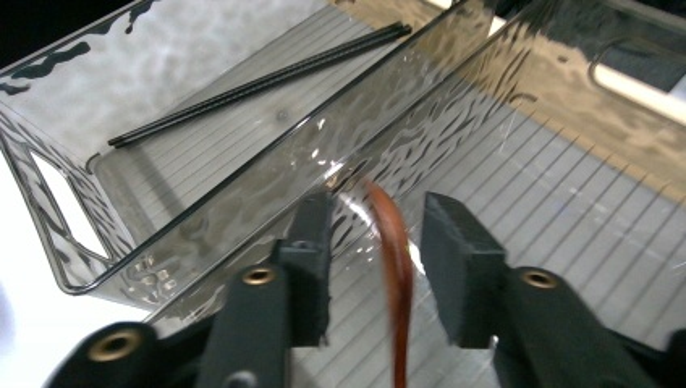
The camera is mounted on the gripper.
Q1. i need the depth for the surface at [125, 227]
A1. The surface at [125, 227] sits about 228 mm away.

Q2. Work out how far the surface at [610, 50] is from the surface at [125, 227].
A2. Somewhere around 302 mm.

Q3. What's the z-distance of the surface at [547, 177] from the camera?
A3. Estimated at 207 mm.

Q4. Depth reading at the surface at [193, 185]?
A4. Depth: 237 mm.

Q5. The surface at [334, 156] is how far from the surface at [507, 28]?
A5. Best guess: 107 mm.

